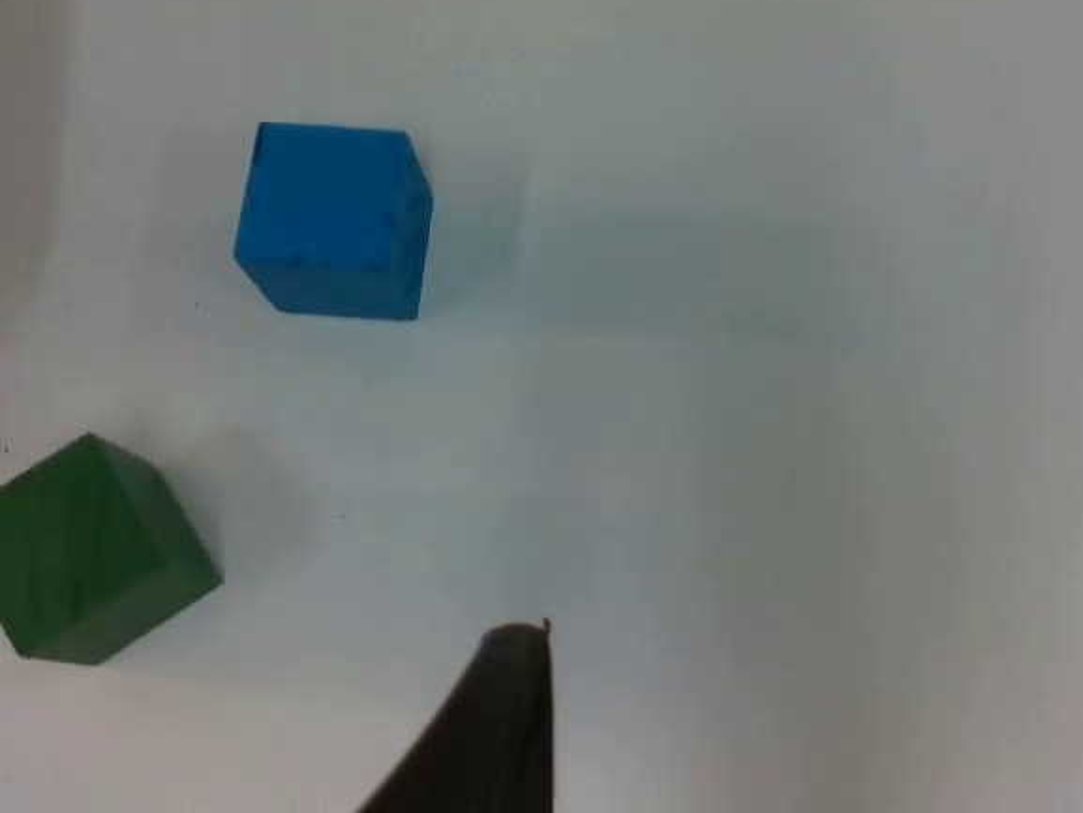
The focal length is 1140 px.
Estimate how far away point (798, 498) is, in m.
0.389
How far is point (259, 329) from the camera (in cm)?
41.4
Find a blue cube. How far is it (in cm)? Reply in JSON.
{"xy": [336, 218], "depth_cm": 37.0}
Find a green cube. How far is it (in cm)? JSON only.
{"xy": [89, 549], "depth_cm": 34.2}
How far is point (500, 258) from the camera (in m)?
0.420
